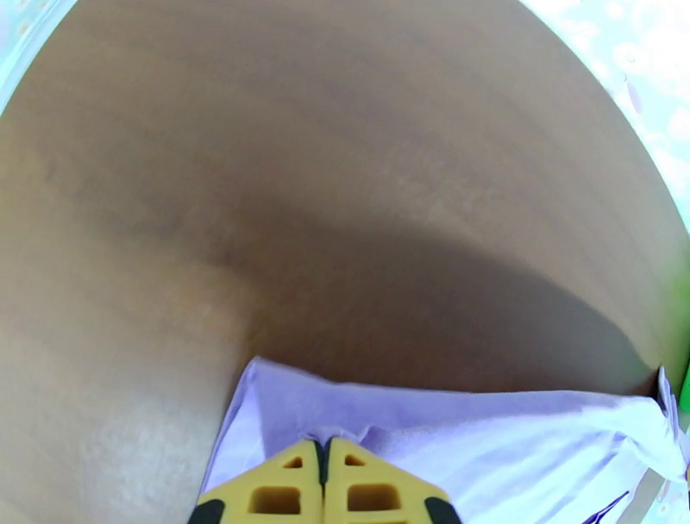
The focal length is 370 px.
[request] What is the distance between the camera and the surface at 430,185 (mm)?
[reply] 167 mm or so.
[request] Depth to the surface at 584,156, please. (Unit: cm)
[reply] About 20.3 cm from the camera.
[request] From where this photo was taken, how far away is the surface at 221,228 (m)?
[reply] 0.143 m or so.
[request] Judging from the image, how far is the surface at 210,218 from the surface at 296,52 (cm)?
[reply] Looks like 8.9 cm.
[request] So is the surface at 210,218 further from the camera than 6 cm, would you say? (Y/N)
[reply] Y
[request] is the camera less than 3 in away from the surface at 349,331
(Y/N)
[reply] N
